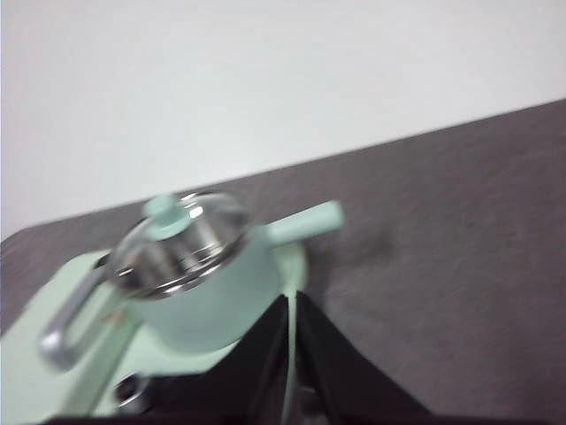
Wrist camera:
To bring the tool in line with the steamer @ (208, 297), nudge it left.
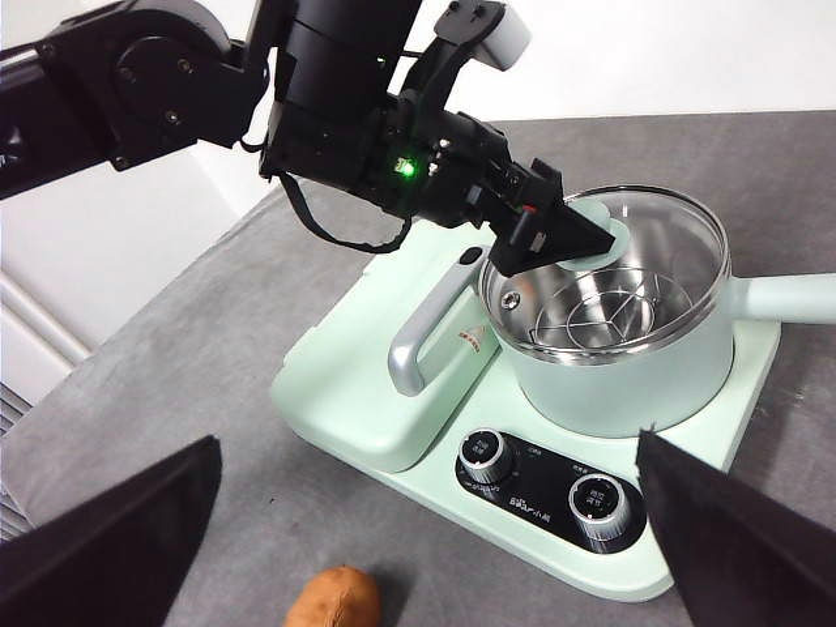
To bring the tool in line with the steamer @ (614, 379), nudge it right.
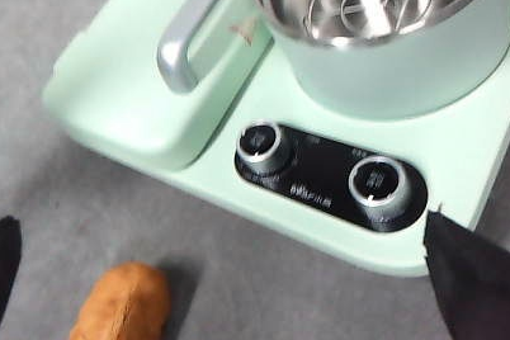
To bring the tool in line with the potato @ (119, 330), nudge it left.
